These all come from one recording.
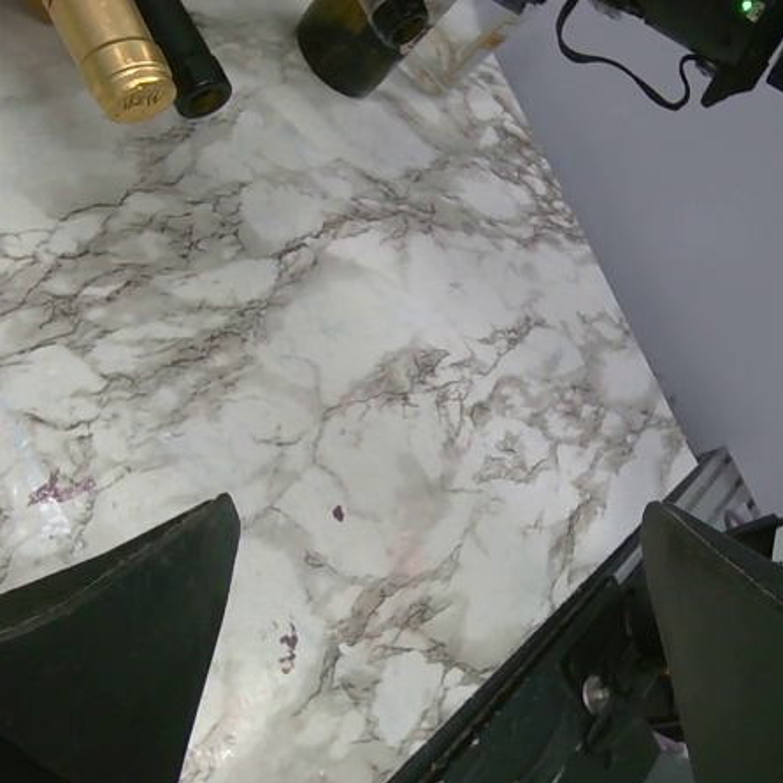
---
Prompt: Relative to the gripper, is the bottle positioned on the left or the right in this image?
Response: left

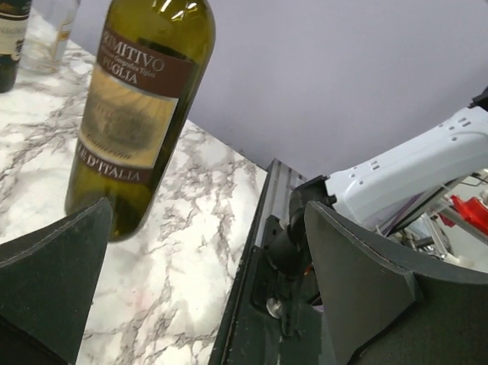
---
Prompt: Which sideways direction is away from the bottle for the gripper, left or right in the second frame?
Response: right

